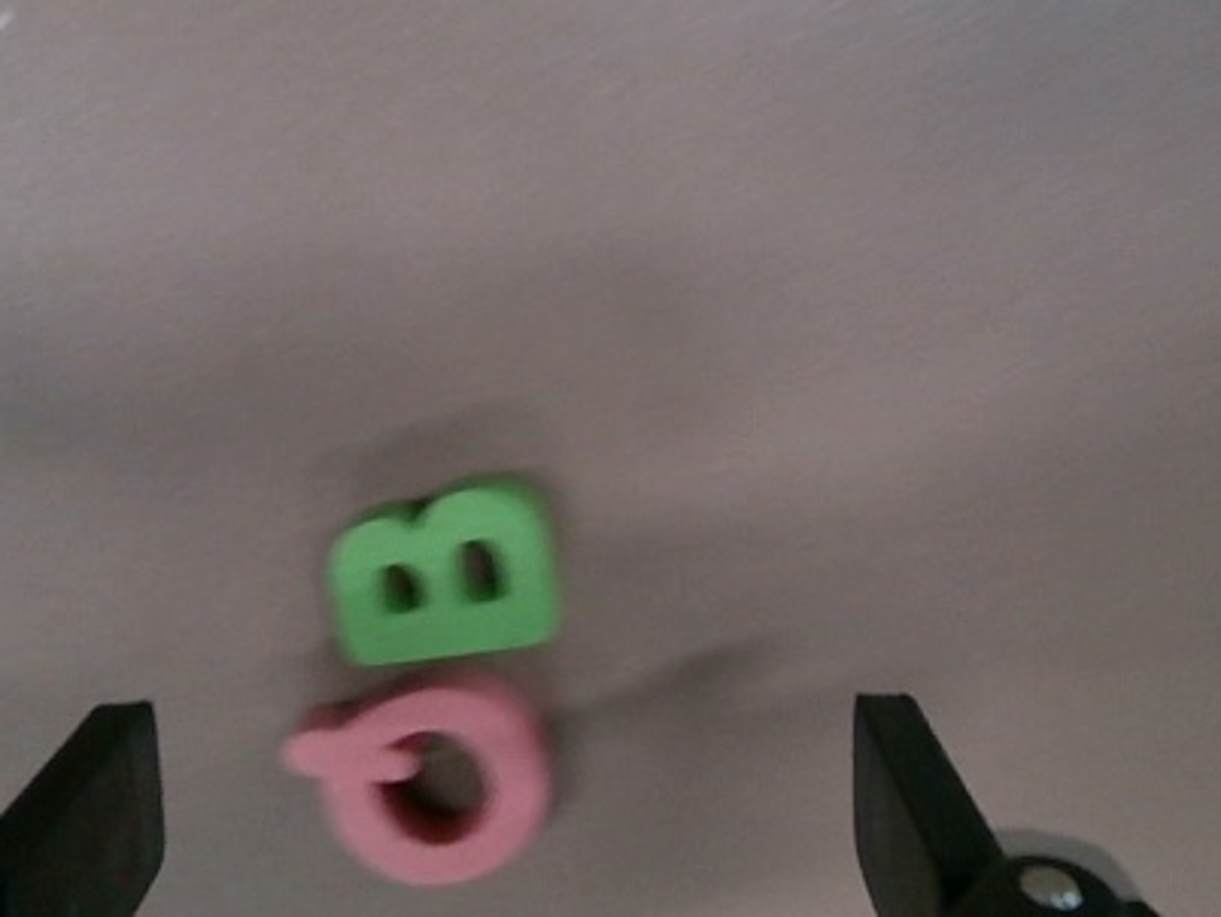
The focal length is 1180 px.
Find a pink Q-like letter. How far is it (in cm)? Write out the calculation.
Pixel: (356, 754)
Edges: (328, 814), (543, 751)
Apparent size = sqrt((543 - 328)^2 + (814 - 751)^2) = 224 px
True size: about 3.4 cm
Depth = focal length * true size / apparent size = 1180 * 3.4 / 224 = 17.9 cm
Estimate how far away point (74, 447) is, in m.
0.176
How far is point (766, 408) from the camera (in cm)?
17.5
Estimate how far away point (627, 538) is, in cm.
17.9
